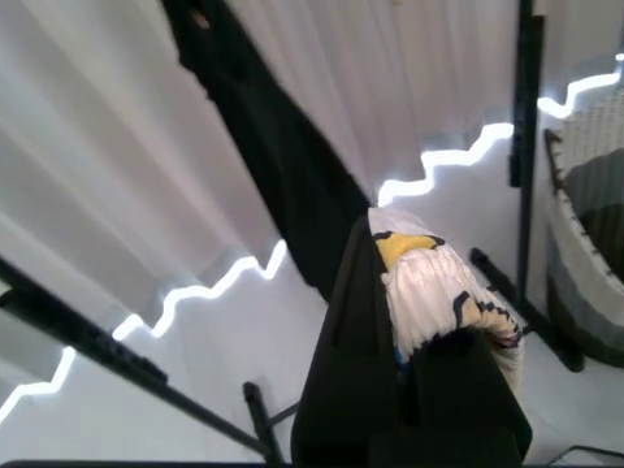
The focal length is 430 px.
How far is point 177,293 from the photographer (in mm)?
1477

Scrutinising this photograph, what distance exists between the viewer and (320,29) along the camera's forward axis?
1049 mm

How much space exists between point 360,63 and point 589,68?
955 millimetres

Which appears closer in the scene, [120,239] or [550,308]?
[550,308]

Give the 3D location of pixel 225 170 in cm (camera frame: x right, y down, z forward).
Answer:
(-24.1, -17.8, 122.2)

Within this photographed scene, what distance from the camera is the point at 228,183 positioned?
4.115 ft

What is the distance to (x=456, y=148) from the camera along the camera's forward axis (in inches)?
56.86

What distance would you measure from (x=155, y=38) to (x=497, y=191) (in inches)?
40.78

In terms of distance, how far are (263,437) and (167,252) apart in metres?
0.66

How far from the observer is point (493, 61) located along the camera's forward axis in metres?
1.28

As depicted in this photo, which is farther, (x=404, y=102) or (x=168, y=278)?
(x=168, y=278)

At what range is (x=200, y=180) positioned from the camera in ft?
4.01

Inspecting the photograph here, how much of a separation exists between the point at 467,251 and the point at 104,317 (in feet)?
3.97

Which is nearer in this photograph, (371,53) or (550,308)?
(550,308)

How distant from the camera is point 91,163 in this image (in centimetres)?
114.6

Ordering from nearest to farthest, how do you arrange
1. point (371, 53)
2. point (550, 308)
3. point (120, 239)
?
point (550, 308), point (371, 53), point (120, 239)

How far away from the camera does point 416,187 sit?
1.43 meters

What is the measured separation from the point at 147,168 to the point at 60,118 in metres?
0.22

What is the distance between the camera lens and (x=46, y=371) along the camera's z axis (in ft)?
4.70

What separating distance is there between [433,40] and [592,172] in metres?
0.56

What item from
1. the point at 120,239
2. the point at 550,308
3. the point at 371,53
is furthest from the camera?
the point at 120,239

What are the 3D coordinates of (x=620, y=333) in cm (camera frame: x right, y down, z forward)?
(55.1, 17.8, 71.0)

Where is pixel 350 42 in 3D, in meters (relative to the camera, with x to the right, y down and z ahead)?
(0.099, -0.494, 1.087)
